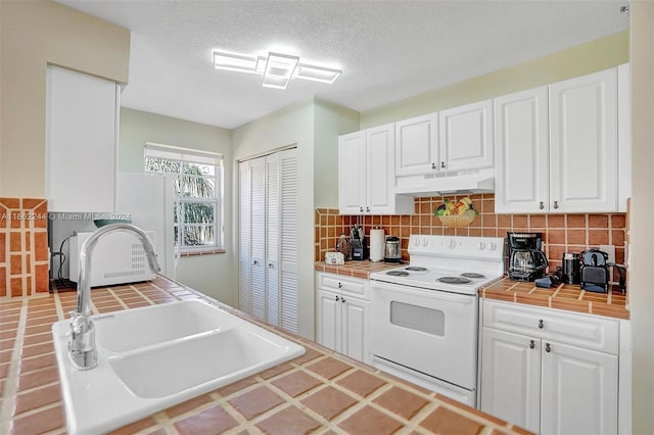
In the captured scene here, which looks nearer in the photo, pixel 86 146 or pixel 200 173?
pixel 86 146

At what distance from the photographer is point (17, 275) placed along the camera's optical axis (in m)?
1.54

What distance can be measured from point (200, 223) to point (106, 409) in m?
3.44

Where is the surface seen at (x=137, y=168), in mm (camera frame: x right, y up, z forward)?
(-1930, 494, 3258)

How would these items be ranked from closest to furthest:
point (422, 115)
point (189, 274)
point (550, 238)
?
point (550, 238) < point (422, 115) < point (189, 274)

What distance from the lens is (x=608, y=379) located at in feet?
4.86

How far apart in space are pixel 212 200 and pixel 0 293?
2.50 m

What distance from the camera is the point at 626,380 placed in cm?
143

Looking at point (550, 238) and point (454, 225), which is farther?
point (454, 225)

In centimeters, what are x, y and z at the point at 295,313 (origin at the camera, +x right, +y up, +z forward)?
(-30, -93, 309)

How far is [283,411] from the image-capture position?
625mm

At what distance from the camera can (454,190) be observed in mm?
2246

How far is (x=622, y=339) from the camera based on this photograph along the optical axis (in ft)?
4.75

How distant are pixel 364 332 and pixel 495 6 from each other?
2.20 m

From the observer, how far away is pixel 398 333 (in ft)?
7.09

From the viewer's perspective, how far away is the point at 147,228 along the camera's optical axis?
2.65 meters

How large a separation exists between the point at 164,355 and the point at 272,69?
1.89 m

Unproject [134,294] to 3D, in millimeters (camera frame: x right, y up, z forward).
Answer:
(-991, -397, 1646)

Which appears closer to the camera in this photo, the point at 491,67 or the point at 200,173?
the point at 491,67

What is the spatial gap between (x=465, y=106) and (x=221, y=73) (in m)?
1.82

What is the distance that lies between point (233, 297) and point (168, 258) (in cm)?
141

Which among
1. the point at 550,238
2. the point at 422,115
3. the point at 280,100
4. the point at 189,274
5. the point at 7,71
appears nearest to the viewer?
the point at 7,71

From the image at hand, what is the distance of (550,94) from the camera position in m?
1.90
